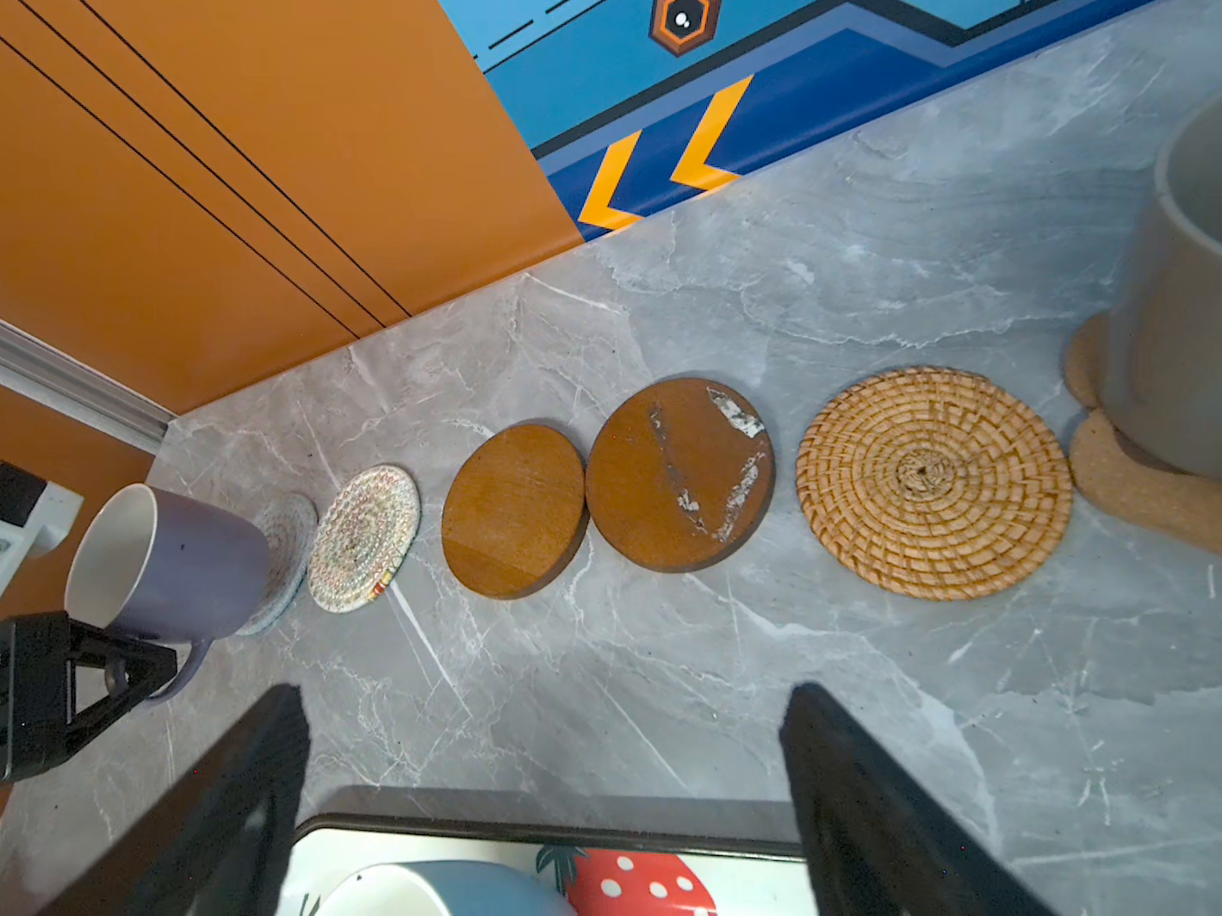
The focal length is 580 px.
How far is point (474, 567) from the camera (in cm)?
36.5
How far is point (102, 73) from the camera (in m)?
0.41
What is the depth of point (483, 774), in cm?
31.0
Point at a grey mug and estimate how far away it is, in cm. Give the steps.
Position in the image: (172, 566)
Edges: (98, 513), (225, 636)
Apparent size = √((225 - 98)² + (636 - 513)²) = 177 px
True size ≈ 11.4 cm
Distance = focal length · true size / apparent size = 580 · 11.4 / 177 = 37.4 cm
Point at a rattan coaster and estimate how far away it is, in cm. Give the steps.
Position in the image: (930, 466)
Edges: (869, 580), (999, 388)
Apparent size = √((999 - 869)² + (580 - 388)²) = 232 px
True size ≈ 10.5 cm
Distance = focal length · true size / apparent size = 580 · 10.5 / 232 = 26.2 cm
